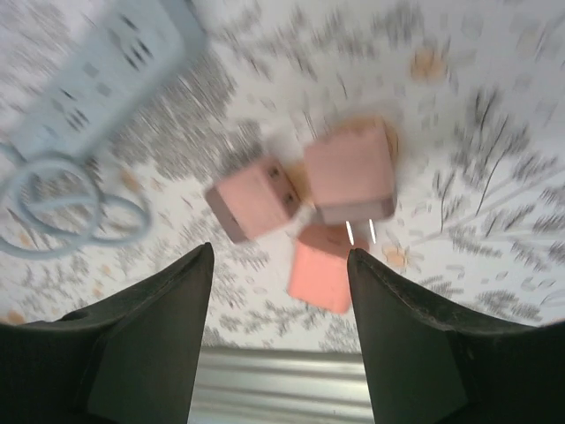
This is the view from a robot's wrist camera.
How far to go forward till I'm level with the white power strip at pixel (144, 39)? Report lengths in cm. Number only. 10.4
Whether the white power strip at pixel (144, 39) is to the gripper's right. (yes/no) No.
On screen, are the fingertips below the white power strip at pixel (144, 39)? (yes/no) Yes.
